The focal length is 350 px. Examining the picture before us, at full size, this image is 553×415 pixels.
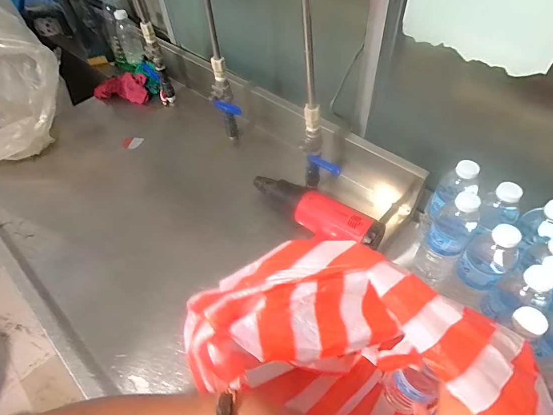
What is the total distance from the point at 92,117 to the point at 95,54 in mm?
314

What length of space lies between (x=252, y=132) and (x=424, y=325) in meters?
0.690

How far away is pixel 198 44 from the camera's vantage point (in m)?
1.075

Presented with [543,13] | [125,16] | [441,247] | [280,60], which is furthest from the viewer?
[125,16]

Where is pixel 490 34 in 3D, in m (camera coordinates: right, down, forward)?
(0.279, -0.225, 0.459)

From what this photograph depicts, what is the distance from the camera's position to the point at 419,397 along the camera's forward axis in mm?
416

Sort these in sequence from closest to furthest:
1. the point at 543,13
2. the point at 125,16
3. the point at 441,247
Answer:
1. the point at 543,13
2. the point at 441,247
3. the point at 125,16

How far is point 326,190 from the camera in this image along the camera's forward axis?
2.548ft

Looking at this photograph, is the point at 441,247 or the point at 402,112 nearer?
the point at 441,247

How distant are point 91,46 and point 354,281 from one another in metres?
1.233

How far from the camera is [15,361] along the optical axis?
1.437m

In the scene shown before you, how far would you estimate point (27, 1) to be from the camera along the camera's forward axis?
1.281 m

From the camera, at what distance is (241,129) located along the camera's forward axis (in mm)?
887

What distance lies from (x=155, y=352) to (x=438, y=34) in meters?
0.647

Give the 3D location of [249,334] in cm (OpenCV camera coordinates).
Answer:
(-2.7, 13.0, 35.8)

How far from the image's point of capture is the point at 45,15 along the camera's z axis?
133.1 centimetres

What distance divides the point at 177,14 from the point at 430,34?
77.9 cm

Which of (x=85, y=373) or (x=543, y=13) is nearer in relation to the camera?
(x=543, y=13)

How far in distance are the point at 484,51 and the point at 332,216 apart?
0.322m

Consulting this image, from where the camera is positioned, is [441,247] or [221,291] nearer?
[221,291]

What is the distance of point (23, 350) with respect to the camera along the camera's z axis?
1467 millimetres

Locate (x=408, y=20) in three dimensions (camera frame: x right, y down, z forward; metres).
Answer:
(0.195, -0.276, 0.519)

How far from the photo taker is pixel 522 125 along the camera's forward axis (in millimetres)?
638
